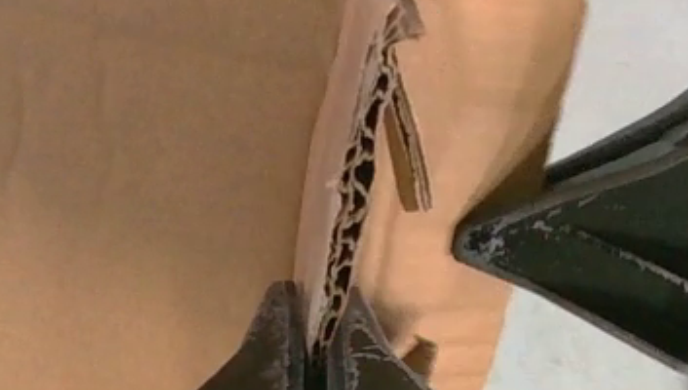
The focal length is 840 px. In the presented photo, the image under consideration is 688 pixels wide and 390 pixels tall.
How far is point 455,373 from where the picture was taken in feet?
0.911

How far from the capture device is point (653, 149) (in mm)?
226

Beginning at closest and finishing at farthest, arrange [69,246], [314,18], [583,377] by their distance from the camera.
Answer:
[314,18] → [69,246] → [583,377]

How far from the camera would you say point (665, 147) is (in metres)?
0.219

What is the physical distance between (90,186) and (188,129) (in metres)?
0.026

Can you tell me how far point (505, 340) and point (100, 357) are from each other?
0.883ft

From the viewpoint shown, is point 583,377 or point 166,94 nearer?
point 166,94

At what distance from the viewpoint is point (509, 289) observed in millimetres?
269

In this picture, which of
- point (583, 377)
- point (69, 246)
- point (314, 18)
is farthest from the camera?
point (583, 377)

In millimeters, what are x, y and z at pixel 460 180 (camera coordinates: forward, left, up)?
(240, -33, 4)

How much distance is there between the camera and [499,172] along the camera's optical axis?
9.54 inches

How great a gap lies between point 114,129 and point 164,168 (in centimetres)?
1.3

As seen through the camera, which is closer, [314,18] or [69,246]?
[314,18]

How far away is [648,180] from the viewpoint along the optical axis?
21.9 centimetres

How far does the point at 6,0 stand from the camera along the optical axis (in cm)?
16.7

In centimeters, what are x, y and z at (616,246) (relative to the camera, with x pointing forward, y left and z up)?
(23.1, -7.5, -1.4)

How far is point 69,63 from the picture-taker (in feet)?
0.545

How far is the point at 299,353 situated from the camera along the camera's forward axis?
4.26 inches

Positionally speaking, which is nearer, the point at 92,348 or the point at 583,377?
the point at 92,348

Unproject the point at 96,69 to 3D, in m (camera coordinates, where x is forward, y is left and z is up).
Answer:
(0.165, 0.049, 0.025)

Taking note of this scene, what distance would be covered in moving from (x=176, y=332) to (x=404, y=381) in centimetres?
8.4

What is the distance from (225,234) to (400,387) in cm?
7.4

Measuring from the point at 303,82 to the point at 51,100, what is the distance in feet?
0.180
